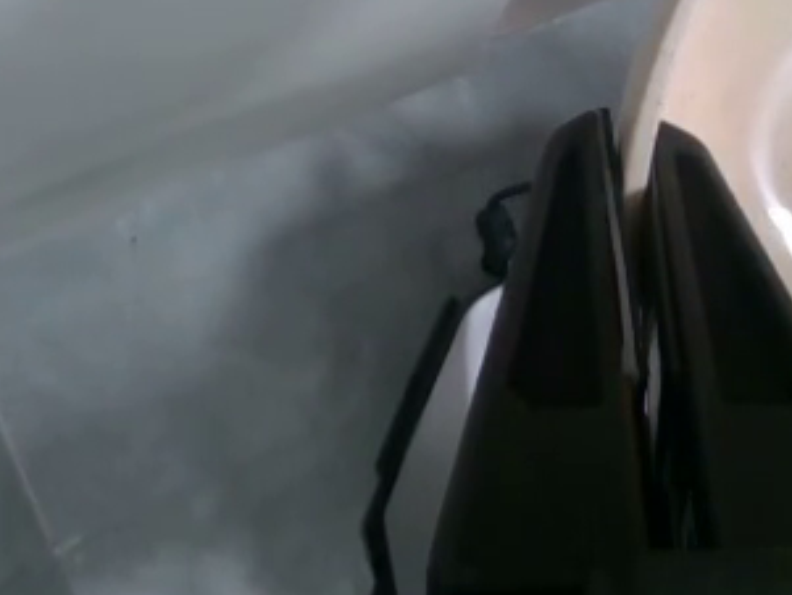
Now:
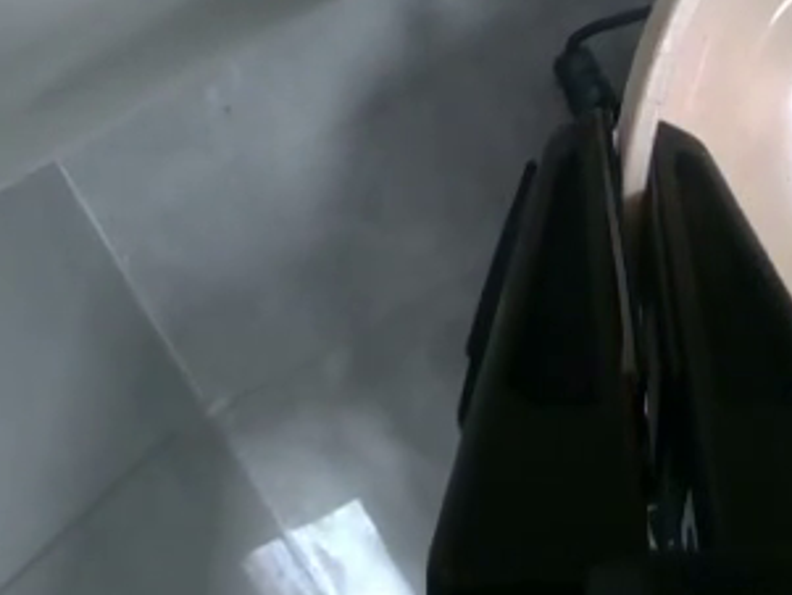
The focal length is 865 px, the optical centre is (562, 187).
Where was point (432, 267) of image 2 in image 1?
[314, 408]
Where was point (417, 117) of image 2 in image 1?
[317, 263]
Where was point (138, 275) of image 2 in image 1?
[4, 400]
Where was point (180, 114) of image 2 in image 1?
[83, 240]
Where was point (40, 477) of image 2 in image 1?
out of view
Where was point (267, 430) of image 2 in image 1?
[117, 574]
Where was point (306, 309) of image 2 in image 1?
[181, 444]
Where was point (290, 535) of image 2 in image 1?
out of view
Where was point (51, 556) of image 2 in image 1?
out of view
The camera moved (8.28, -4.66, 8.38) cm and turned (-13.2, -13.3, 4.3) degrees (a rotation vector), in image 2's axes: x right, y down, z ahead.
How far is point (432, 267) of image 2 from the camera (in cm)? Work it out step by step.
Match in image 1: (314, 408)
Lens distortion: small
Corrected for the turn = (314, 408) rotated by (13.2, 13.3, -4.3) degrees = (535, 209)
Parallax in x = 535 - 432 = 103 px
Pixels from centre = 535 - 562 = -27 px
Depth = (focal length × move right - pixels from centre × move ahead) / parallax = (865 × 8.28 - (-27) × 8.38) / 103 = (7162.2 - (-226.26)) / 103 = 7388.46 / 103 = 71.7 cm
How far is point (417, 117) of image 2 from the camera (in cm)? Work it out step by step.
Match in image 1: (317, 263)
Lens distortion: small
Corrected for the turn = (317, 263) rotated by (13.2, 13.3, -4.3) degrees = (523, 73)
Parallax in x = 523 - 417 = 106 px
Pixels from centre = 523 - 562 = -39 px
Depth = (focal length × move right - pixels from centre × move ahead) / parallax = (865 × 8.28 - (-39) × 8.38) / 106 = (7162.2 - (-326.82)) / 106 = 7489.02 / 106 = 70.7 cm
